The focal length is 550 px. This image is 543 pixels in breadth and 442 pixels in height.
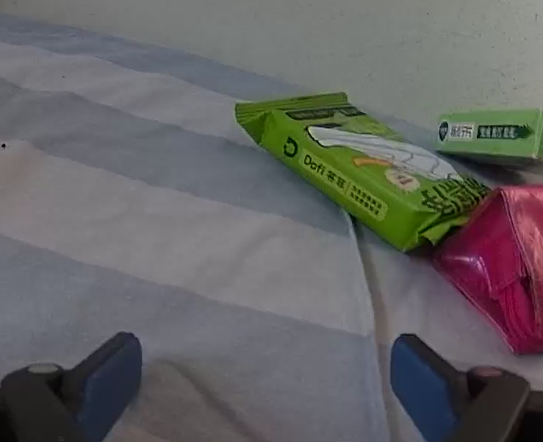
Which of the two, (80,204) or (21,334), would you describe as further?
(80,204)

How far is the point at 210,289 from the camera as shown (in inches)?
7.37

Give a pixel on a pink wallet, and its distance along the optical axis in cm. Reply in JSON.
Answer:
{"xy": [541, 265], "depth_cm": 19.9}

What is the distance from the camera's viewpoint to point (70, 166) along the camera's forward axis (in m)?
0.223

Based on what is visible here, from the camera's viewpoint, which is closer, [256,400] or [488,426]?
[488,426]

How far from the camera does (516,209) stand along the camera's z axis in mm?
202

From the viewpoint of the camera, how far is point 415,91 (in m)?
0.365

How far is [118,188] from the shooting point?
8.67 inches

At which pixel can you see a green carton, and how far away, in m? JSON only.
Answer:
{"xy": [541, 144], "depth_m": 0.232}

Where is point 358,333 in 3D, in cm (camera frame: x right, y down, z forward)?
(3.0, 3.9, 18.8)

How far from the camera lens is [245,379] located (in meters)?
0.161

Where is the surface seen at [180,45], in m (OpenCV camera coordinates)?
(-0.062, -0.120, 0.360)

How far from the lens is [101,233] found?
195 mm

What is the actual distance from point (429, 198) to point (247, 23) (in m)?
0.193

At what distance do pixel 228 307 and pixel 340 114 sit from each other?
0.455ft

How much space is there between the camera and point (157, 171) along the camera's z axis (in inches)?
9.34

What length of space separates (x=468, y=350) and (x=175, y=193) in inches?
5.25

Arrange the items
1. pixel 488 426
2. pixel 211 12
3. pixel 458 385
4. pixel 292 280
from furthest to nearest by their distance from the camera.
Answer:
pixel 211 12 > pixel 292 280 > pixel 458 385 > pixel 488 426

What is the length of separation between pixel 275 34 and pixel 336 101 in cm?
8.8

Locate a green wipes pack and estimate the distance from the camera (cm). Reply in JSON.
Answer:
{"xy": [373, 176], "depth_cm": 22.8}
